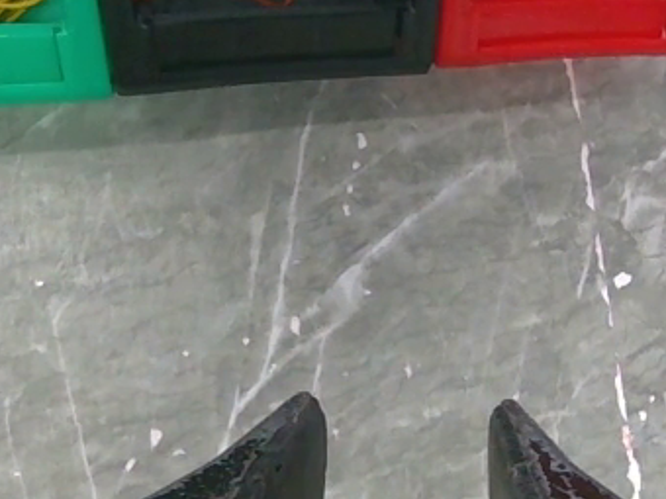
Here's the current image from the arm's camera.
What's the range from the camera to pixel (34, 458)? 31.6 centimetres
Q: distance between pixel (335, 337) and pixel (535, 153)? 12.1 centimetres
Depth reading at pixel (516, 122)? 37.2 centimetres
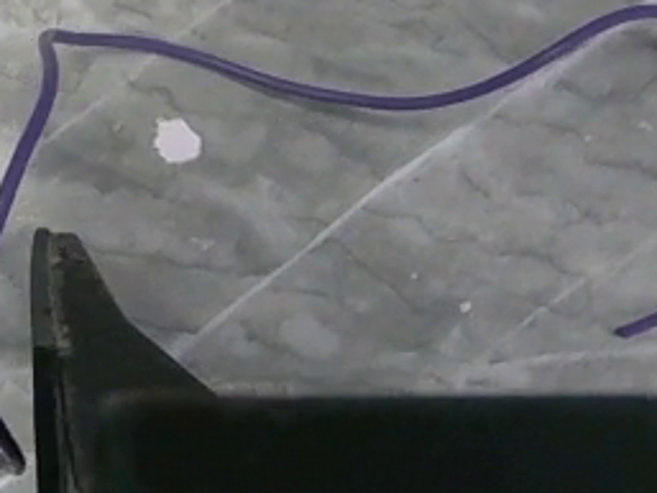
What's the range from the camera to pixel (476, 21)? 17.3 centimetres
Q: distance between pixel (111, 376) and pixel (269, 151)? 8.6 centimetres
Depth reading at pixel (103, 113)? 16.3 centimetres
